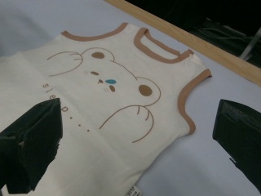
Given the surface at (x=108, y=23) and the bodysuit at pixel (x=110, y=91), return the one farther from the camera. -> the surface at (x=108, y=23)
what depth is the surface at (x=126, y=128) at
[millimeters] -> 217 millimeters
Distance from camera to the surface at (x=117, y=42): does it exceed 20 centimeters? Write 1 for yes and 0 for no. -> 1
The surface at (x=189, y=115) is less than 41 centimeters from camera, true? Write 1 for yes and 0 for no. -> 1
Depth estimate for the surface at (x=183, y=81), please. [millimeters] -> 293 millimeters
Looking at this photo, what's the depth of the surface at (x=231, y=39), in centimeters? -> 181.9 centimeters
